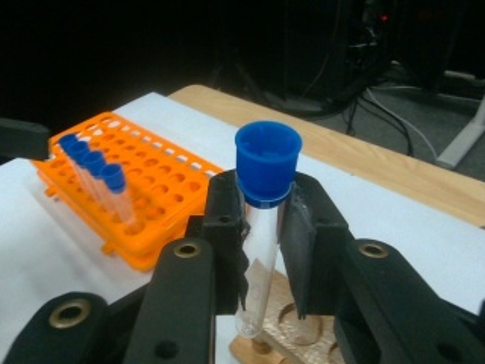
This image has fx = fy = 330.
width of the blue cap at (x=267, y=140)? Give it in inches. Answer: About 0.5in across.
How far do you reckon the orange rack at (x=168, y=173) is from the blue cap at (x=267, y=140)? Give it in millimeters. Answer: Close to 276mm.
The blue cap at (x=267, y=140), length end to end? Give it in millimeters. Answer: close to 20mm
